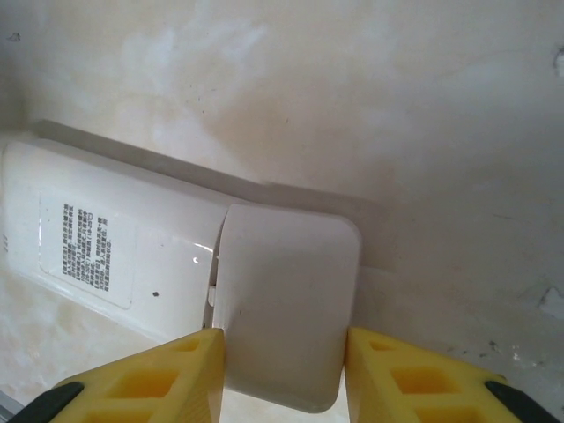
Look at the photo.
Along where the gripper points, the separation between its tips and the label is 2.9 centimetres.
Seen from the wrist camera, the remote is offset from the fingertips by 4.6 centimetres to the left.
Getting the fingertips onto the white cover plate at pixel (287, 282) requires moving 0.1 centimetres to the right, 1.8 centimetres up and 0.4 centimetres forward.
From the viewpoint of this photo, the remote is 10.4 centimetres away.
